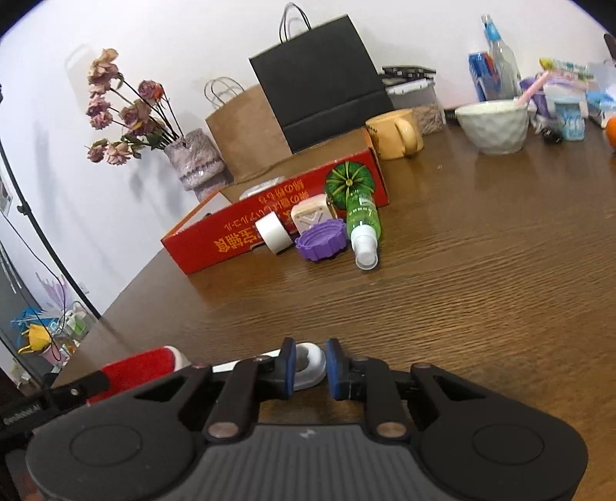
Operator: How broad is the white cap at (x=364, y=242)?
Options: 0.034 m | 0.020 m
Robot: 0.020 m
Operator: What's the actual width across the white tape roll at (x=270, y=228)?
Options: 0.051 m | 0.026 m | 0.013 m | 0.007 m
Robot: 0.026 m
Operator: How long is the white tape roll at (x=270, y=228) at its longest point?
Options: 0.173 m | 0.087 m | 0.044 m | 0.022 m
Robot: 0.044 m
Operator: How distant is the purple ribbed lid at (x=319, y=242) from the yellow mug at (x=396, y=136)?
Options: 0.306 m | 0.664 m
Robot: 0.306 m
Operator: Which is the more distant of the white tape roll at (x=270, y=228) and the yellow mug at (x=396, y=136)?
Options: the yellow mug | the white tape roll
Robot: the yellow mug
